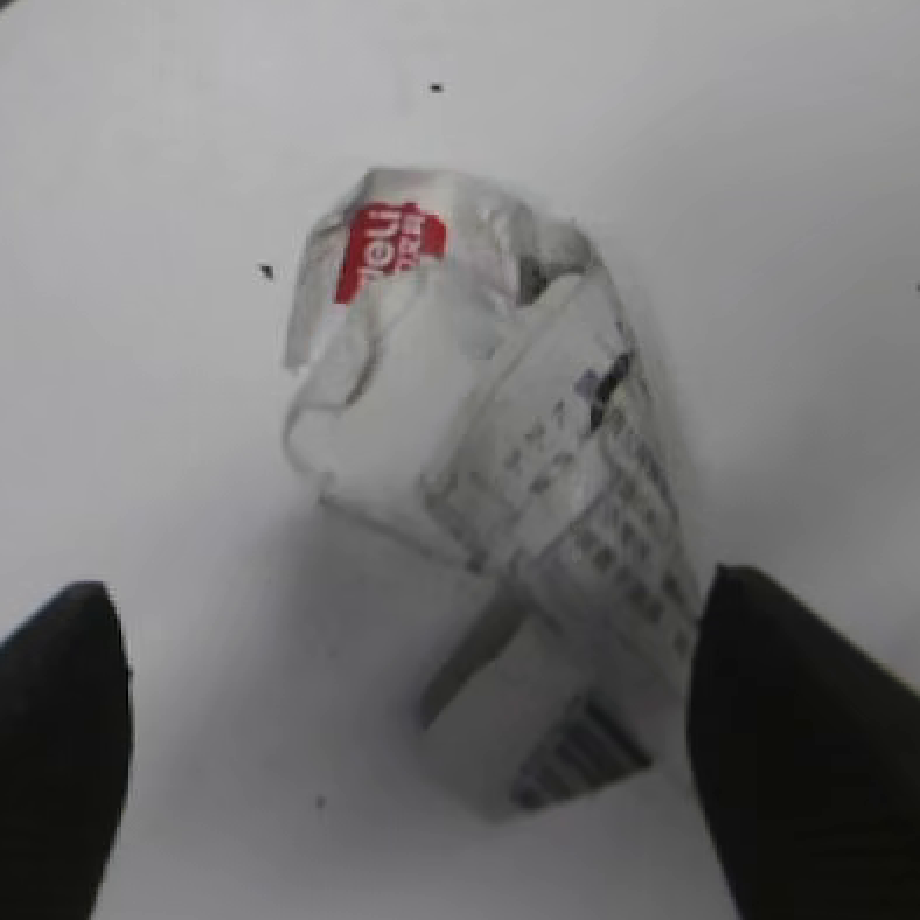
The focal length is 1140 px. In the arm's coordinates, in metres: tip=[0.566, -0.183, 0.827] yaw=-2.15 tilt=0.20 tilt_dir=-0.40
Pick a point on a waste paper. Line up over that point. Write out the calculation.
Waste paper: at (491, 451)
Spot straight below the gripper: (419, 529)
Gap right in the picture ≈ 0.010 m
Gap up in the picture ≈ 0.014 m
Picture right, in the arm's axes = (cos(yaw), sin(yaw)) = (cos(-2.15), sin(-2.15)) = (-0.547, -0.837)
Picture up, in the arm's axes = (-sin(yaw), cos(yaw)) = (0.837, -0.547)
Move = gap right * picture right + gap up * picture up = 0.010 * (-0.547, -0.837) + 0.014 * (0.837, -0.547) = (0.006, -0.016) m
Target = tip + move = (0.566, -0.183) + (0.006, -0.016) = (0.572, -0.199) m
Length of the move = sqrt(0.006^2 + (-0.016)^2) = 0.017 m
Lined up before moving (within 0.02 m)? 0.017 < 0.02, so yes
